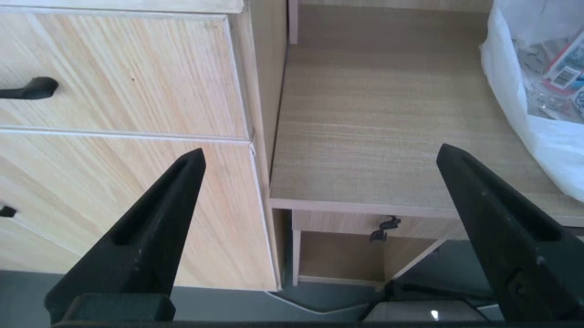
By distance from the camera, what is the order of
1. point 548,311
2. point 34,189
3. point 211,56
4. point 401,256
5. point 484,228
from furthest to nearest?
point 401,256 > point 34,189 > point 211,56 > point 484,228 > point 548,311

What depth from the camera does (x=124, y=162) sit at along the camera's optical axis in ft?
1.123

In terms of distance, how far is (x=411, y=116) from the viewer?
459 mm

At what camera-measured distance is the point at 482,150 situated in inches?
16.78

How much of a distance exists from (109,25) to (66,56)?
0.053m

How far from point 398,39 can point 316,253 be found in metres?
0.624

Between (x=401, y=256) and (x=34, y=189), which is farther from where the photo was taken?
(x=401, y=256)

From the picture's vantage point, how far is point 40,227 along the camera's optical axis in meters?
0.556

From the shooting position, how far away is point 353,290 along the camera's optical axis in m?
0.978

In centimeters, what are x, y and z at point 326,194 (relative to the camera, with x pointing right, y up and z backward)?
(4.7, -2.9, -38.6)

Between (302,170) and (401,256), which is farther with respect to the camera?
(401,256)

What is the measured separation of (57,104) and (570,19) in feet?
2.329

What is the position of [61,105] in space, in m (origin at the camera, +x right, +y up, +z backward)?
(-0.201, 0.060, -0.270)

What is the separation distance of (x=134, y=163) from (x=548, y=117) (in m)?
0.583

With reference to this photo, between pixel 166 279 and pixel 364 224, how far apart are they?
0.394 metres

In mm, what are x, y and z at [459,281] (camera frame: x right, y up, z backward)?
(561, -360, -995)

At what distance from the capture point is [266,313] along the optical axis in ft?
3.087

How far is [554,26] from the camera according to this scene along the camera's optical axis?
1.632 ft

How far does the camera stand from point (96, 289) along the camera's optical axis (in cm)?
7.0

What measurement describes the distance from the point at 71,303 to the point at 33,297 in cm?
125.1

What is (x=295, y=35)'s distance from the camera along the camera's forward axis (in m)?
0.532

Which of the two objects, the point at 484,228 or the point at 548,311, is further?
the point at 484,228

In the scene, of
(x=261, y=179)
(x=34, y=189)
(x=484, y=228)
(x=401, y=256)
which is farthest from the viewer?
(x=401, y=256)
